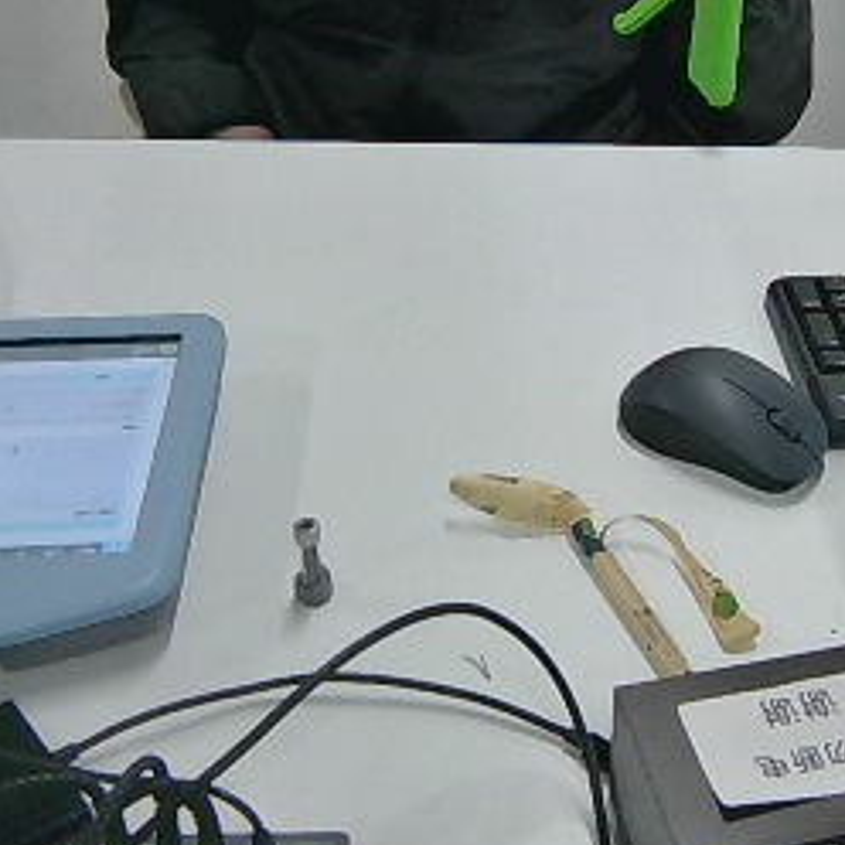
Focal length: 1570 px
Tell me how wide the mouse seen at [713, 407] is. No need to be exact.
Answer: Around 6 cm across.
